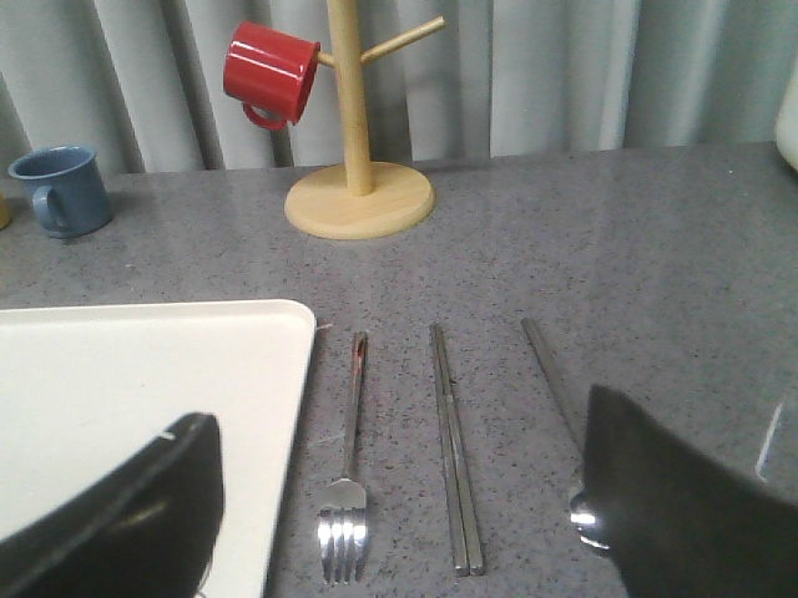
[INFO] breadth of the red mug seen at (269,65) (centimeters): 7.2
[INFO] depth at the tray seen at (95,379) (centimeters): 41.9
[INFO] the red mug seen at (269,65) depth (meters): 0.509
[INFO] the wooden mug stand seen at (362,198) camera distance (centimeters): 59.6
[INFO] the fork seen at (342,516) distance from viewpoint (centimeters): 32.3
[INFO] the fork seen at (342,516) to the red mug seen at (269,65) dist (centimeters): 36.3
